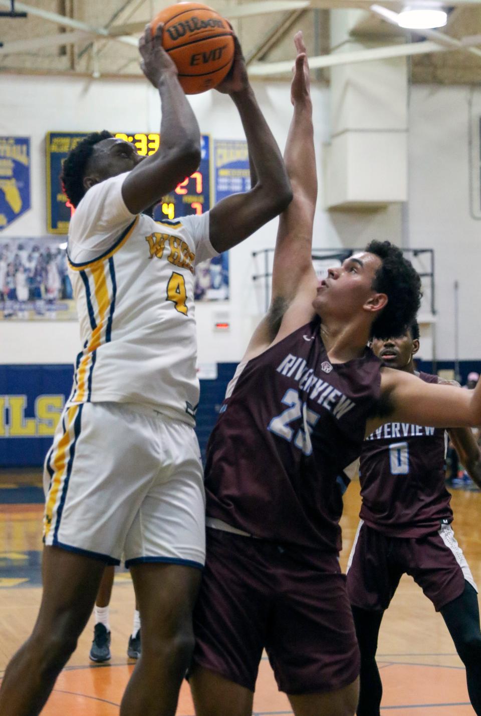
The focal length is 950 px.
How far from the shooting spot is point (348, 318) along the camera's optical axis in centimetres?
282

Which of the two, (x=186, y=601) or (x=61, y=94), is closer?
(x=186, y=601)

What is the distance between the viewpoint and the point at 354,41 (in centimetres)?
1302

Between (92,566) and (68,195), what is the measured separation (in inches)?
47.2

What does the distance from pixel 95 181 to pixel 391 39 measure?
11.3 metres

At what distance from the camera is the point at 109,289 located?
2.60 metres

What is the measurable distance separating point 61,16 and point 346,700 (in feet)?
36.4

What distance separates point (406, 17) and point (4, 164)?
611 cm

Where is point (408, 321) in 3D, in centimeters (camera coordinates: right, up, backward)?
(52, 11, -296)

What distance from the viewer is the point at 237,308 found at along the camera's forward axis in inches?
524

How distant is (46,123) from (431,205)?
5.63 meters

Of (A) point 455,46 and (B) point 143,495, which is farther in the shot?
(A) point 455,46

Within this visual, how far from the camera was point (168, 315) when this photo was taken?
2621 mm

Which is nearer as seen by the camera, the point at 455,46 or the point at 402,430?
the point at 402,430

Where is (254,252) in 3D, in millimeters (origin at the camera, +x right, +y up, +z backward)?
(199, 1468, -13273)

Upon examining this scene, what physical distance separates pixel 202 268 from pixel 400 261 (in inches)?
401

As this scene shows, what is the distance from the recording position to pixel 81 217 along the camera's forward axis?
8.68 feet

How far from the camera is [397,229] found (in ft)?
45.3

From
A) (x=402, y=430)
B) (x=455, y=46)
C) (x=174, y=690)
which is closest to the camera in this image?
(x=174, y=690)

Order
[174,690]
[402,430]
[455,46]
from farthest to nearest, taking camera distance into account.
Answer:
[455,46] > [402,430] > [174,690]

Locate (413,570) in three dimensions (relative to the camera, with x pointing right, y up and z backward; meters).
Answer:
(0.67, -0.83, -3.71)

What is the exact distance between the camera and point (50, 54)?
13.5 m

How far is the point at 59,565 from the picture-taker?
2463 millimetres
